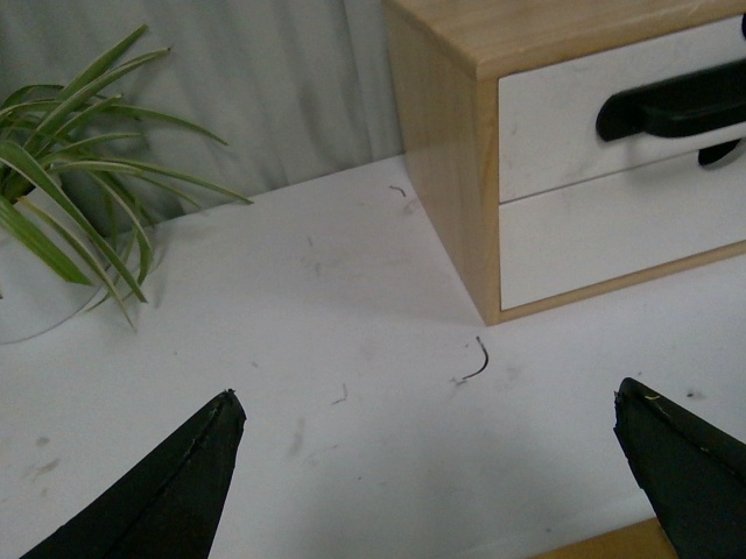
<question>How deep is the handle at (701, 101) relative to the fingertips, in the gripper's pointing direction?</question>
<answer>18.9 centimetres</answer>
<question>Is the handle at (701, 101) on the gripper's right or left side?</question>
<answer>right</answer>
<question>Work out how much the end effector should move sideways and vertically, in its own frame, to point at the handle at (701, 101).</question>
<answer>right by 17.0 centimetres, up by 3.1 centimetres</answer>
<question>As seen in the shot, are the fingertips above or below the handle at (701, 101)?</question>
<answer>below</answer>
